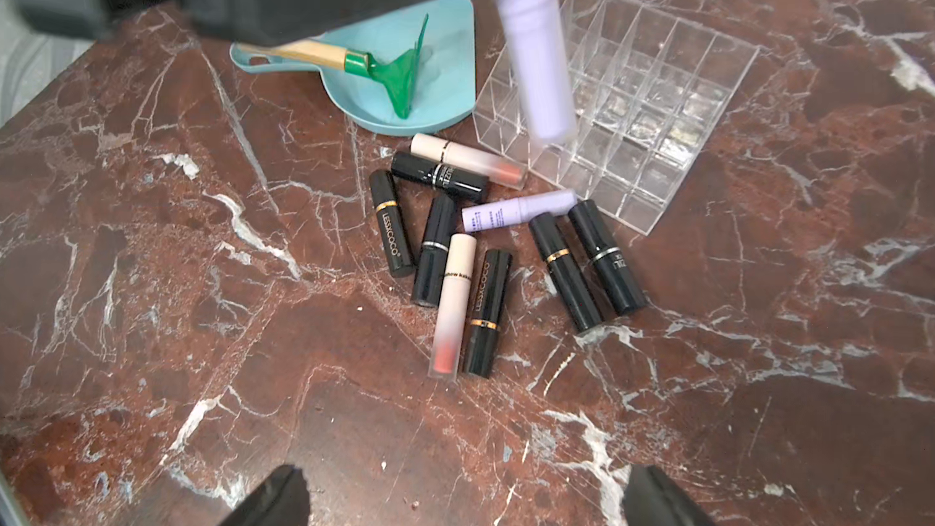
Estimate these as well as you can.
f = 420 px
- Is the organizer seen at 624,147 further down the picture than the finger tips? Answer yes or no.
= No
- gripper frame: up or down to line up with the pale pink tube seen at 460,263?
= down
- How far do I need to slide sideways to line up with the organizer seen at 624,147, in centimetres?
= right 11.4
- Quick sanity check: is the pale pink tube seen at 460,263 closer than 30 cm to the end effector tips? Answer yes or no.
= Yes
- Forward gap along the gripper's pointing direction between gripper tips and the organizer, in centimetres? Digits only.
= 24.0
